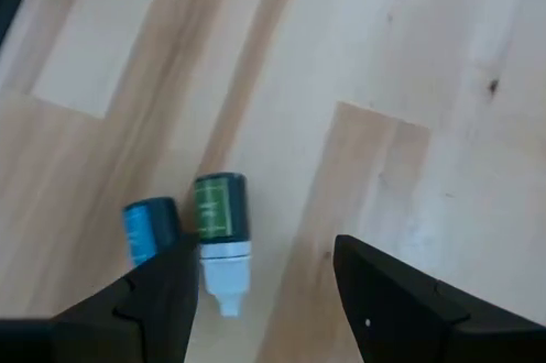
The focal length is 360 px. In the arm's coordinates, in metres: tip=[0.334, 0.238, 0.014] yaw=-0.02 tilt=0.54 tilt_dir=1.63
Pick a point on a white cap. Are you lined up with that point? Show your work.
White cap: at (227, 273)
Going straight down, the gripper lands at: (266, 250)
Offset right in the image: about -0.014 m
Offset up in the image: about -0.008 m
Image right, in the arm's axes = (cos(yaw), sin(yaw)) = (cos(-0.02), sin(-0.02)) = (1.000, -0.020)
Image up, in the arm's axes = (-sin(yaw), cos(yaw)) = (0.020, 1.000)
Move = offset right * image right + offset up * image up = -0.014 * (1.000, -0.020) + (-0.008) * (0.020, 1.000) = (-0.014, -0.008) m
New position = tip + move = (0.334, 0.238) + (-0.014, -0.008) = (0.320, 0.230) m
Distance to move = sqrt((-0.014)^2 + (-0.008)^2) = 0.016 m
Lined up (within 0.02 m)? 0.016 < 0.02, so yes
